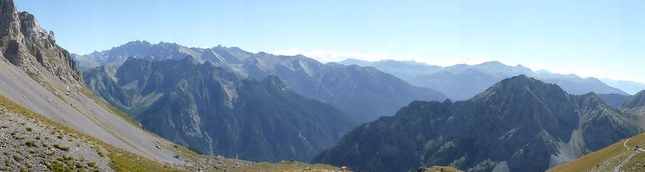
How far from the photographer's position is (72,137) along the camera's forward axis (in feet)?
118

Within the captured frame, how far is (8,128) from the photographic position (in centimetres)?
3247

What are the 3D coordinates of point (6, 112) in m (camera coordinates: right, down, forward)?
(-24.65, 2.05, 34.62)

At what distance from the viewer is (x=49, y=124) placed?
37336 millimetres

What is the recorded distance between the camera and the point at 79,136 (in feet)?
124

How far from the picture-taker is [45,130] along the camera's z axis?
116 feet

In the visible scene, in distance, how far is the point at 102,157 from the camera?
3518 centimetres

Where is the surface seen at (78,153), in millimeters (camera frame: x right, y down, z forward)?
(-18174, 5017, 33730)

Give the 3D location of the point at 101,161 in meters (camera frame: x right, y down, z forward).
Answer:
(-16.65, 5.67, 34.34)

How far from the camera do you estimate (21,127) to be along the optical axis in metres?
33.5

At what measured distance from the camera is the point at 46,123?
37212mm

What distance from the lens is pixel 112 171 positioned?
3365 centimetres
